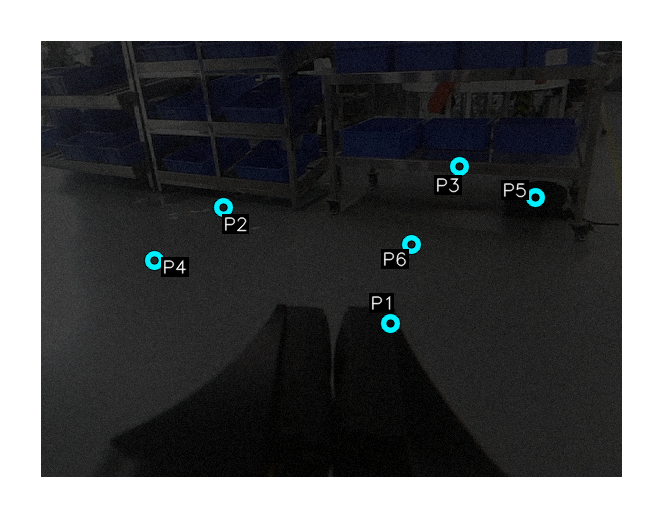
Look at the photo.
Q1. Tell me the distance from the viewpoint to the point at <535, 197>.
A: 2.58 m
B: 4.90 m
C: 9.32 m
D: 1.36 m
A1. A

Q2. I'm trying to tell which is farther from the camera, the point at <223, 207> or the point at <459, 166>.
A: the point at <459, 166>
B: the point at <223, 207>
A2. B

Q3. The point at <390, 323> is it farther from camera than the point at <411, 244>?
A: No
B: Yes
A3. A

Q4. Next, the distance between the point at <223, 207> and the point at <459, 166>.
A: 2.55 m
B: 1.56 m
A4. B

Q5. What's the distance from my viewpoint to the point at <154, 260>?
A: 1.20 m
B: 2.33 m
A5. B

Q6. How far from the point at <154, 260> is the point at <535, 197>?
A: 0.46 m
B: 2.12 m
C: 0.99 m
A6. B

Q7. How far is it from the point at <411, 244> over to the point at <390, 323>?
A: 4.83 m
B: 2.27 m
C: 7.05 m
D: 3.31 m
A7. B

